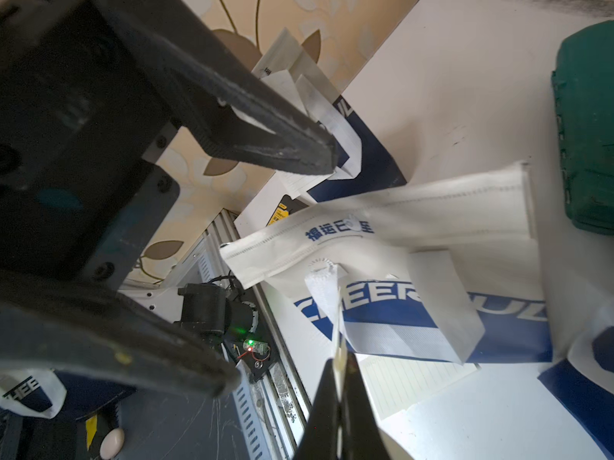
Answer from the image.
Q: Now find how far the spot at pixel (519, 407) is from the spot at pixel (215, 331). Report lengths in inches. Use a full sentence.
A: The real-world distance between the spot at pixel (215, 331) and the spot at pixel (519, 407) is approximately 16.1 in.
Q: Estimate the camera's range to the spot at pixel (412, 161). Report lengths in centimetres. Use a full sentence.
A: The spot at pixel (412, 161) appears at a camera distance of 42.1 cm.
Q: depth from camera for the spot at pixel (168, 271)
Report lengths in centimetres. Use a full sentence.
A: The range from the camera to the spot at pixel (168, 271) is 76.7 cm.
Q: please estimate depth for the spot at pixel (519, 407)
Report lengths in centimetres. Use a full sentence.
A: In camera coordinates, the spot at pixel (519, 407) has a depth of 25.2 cm.
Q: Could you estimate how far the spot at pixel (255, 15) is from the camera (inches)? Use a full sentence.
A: The spot at pixel (255, 15) has a depth from the camera of 19.8 in.
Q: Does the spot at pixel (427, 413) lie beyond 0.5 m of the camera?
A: no
